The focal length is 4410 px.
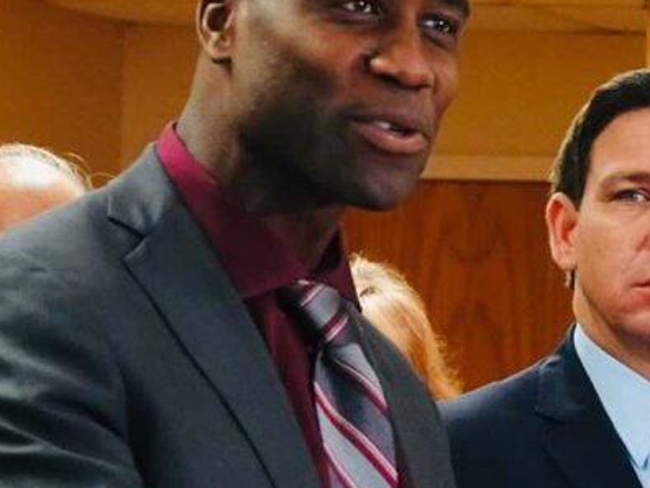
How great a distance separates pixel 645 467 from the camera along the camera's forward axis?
4302mm

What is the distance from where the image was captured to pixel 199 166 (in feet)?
8.62

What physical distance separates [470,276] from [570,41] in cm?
83

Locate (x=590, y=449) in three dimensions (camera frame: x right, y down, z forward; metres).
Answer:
(0.26, 0.20, 4.28)

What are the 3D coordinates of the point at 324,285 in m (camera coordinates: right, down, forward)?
(0.00, 0.02, 2.69)

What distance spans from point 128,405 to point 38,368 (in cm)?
7

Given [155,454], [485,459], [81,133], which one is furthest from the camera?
[81,133]

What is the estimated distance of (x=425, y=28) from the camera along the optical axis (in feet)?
8.29

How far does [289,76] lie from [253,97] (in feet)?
0.12

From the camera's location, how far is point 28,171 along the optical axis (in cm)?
512

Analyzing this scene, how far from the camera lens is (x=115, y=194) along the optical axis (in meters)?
2.62

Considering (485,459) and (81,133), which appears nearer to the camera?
(485,459)

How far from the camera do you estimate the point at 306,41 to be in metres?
2.48

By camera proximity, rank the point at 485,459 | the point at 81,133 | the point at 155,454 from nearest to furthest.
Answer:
the point at 155,454, the point at 485,459, the point at 81,133

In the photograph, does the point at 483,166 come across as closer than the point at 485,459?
No

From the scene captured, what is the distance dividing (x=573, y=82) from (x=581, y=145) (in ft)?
30.9

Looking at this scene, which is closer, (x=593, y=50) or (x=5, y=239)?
(x=5, y=239)

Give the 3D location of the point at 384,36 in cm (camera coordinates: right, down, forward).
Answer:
(3, -12, 248)

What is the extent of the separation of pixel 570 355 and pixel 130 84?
10018 mm

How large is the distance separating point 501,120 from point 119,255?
11568mm

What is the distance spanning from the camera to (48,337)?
2415mm

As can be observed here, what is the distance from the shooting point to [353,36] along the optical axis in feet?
8.11

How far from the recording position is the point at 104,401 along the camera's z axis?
239 centimetres
